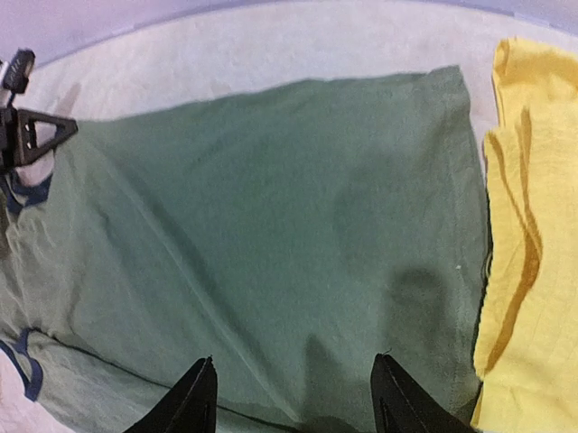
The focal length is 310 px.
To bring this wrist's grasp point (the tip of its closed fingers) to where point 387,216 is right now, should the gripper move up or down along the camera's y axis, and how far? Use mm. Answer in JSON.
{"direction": "up", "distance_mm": 52}

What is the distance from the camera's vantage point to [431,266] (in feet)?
0.607

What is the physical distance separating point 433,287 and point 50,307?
0.386 metres

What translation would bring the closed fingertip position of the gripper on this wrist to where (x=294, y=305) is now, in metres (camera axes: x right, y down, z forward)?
(0.002, 0.008, 0.110)

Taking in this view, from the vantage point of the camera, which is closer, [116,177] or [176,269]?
[176,269]

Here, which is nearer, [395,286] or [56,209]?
[395,286]

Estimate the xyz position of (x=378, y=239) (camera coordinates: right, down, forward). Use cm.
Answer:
(5.8, 1.6, 19.7)

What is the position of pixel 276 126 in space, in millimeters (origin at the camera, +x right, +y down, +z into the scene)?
(-11, -69, 233)

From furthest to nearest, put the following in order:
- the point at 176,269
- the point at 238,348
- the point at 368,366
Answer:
1. the point at 176,269
2. the point at 238,348
3. the point at 368,366

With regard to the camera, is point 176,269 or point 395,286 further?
point 176,269

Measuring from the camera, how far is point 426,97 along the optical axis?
0.676 ft

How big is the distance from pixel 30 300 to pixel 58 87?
31.4 cm

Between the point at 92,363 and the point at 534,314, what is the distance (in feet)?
1.183

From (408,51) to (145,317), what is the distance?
31.2 centimetres

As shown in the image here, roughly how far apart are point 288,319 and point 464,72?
0.764 ft

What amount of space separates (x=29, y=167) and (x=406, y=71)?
19.30 inches

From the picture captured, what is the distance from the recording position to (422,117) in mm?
204

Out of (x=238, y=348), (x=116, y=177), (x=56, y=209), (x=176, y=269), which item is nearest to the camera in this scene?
(x=238, y=348)

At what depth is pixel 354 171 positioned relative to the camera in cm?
21.0

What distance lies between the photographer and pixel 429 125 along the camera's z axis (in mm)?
202

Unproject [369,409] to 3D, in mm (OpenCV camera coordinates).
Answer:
(54, 132, 176)

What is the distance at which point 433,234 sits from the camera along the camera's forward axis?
18.8 cm

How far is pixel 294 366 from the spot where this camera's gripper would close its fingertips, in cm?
11.4

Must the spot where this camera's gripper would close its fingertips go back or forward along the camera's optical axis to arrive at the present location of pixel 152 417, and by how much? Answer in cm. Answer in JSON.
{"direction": "back", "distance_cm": 3.6}

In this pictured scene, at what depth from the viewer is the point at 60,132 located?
283 mm

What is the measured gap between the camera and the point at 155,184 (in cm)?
25.4

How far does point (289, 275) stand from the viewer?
208 millimetres
